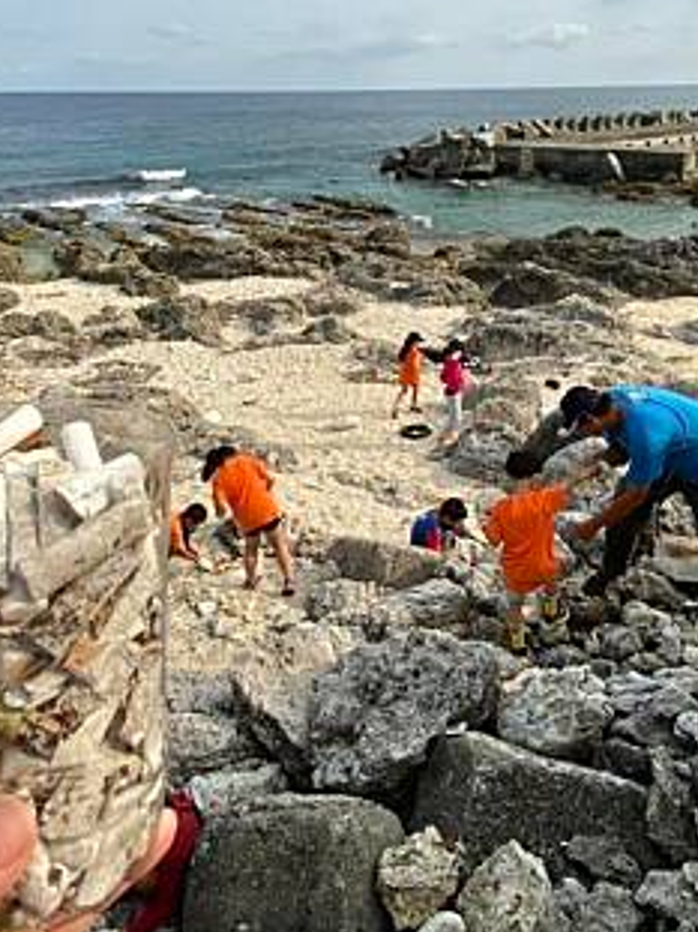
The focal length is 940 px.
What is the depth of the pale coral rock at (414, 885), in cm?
320.5
